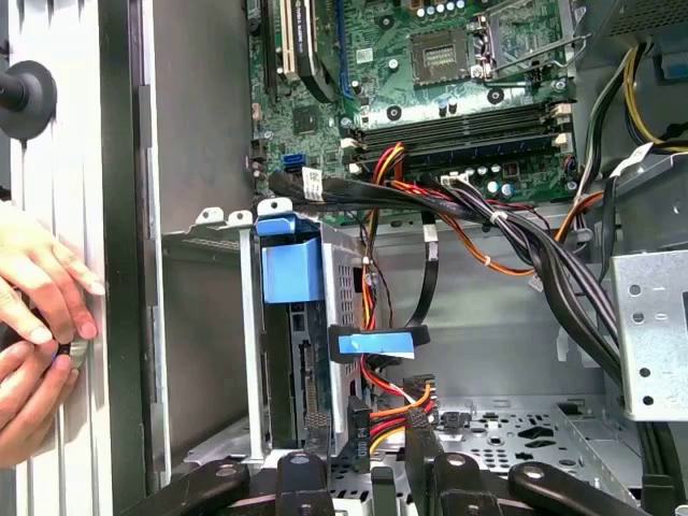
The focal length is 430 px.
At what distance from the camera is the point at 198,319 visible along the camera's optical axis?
26.4 cm

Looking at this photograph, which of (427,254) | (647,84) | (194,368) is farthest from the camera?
(647,84)

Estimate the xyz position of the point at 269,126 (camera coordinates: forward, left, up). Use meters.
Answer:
(0.354, 0.060, 0.113)

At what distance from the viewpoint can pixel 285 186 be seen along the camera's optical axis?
285 millimetres

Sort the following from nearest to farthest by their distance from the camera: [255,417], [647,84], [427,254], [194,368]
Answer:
[255,417]
[194,368]
[427,254]
[647,84]

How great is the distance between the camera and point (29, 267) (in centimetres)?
37.5

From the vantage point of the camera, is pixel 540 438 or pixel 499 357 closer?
pixel 540 438

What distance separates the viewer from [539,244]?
232mm

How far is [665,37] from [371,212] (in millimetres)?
221

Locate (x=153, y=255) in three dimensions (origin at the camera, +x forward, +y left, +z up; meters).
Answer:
(0.202, 0.090, 0.003)

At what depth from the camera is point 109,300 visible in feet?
0.65

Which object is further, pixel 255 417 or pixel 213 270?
pixel 213 270

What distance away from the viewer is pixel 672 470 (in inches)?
6.42

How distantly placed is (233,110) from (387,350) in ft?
0.86

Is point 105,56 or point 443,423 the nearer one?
point 105,56

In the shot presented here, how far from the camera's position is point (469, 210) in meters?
0.26

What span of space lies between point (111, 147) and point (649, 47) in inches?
13.21

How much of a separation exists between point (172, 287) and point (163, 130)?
8.9cm

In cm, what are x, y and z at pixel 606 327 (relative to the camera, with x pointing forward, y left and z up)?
(19.5, -12.2, -3.0)

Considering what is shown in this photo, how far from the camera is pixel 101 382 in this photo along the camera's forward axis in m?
0.41

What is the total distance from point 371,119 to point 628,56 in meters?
0.18

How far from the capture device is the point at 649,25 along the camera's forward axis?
257mm

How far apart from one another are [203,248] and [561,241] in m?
0.23
